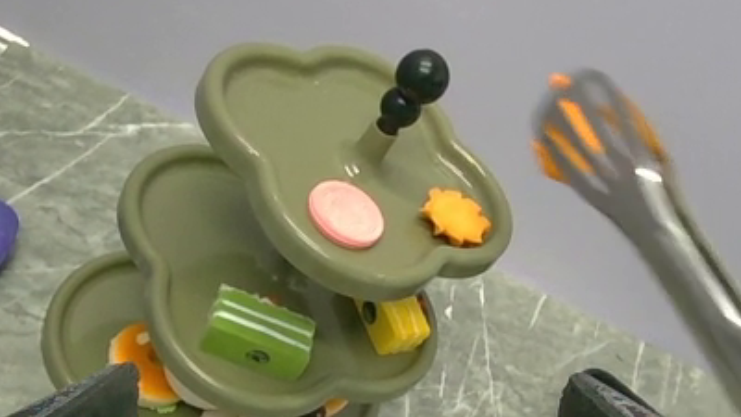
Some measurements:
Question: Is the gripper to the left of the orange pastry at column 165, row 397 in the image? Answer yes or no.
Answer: No.

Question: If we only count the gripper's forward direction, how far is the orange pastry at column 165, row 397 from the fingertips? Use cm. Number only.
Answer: 20.5

